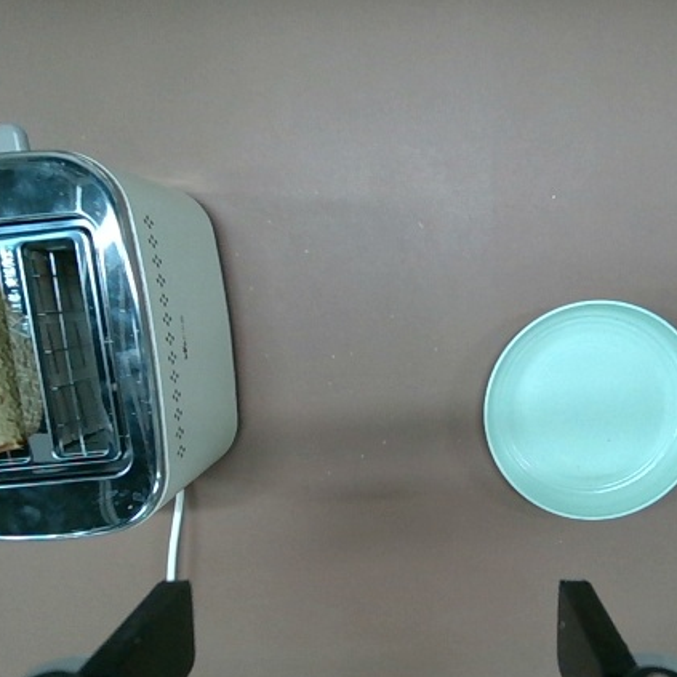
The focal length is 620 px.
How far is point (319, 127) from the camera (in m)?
0.55
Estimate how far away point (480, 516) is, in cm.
58.6
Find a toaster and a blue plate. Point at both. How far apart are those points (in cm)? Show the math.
Toaster: at (100, 255), depth ≈ 38.0 cm
Blue plate: at (597, 404), depth ≈ 56.6 cm
Offset across the image ≈ 37.6 cm
Depth offset = 56.6 - 38.0 = 18.6 cm
Distance = √(offset across the image² + depth offset²) = √(37.6² + 18.6²) = 41.9 cm
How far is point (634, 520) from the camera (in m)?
0.58
